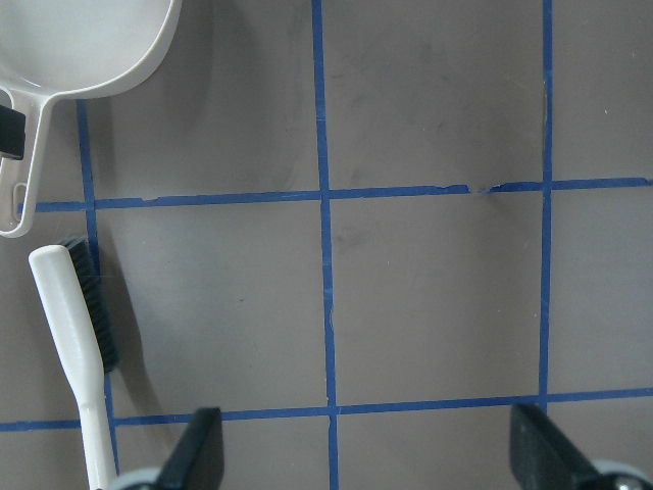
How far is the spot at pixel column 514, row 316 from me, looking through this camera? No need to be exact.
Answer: 52 centimetres
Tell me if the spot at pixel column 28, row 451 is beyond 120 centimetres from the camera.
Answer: nope
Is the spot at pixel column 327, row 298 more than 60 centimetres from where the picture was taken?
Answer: nope
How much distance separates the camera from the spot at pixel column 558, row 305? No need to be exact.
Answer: 52 centimetres
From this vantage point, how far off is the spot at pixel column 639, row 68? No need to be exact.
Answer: 49 centimetres
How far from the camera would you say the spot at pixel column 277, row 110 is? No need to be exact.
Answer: 49 centimetres
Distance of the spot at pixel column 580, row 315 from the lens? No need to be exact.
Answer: 52 centimetres
